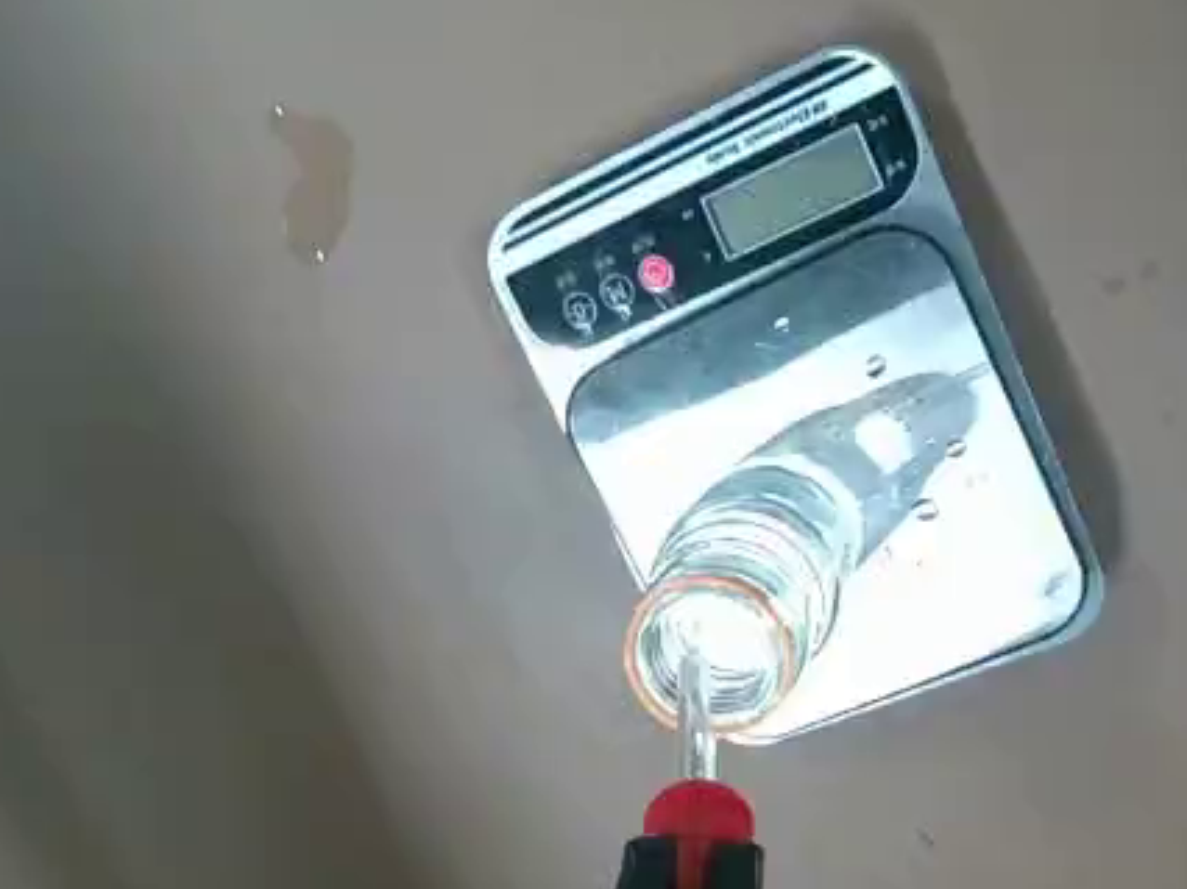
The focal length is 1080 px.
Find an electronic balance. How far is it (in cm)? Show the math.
Position in the image: (728, 202)
Opposite edges: (605, 505), (998, 320)
Size in the image = √((998 - 605)² + (505 - 320)²) = 434 px
Real size ≈ 14.1 cm
Distance from the camera = focal length · real size / size in the image = 1080 · 14.1 / 434 = 35.1 cm
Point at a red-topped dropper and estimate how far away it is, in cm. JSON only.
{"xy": [695, 817], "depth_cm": 15.5}
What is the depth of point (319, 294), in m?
0.393
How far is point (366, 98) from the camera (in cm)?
37.1
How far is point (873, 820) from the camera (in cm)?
41.5
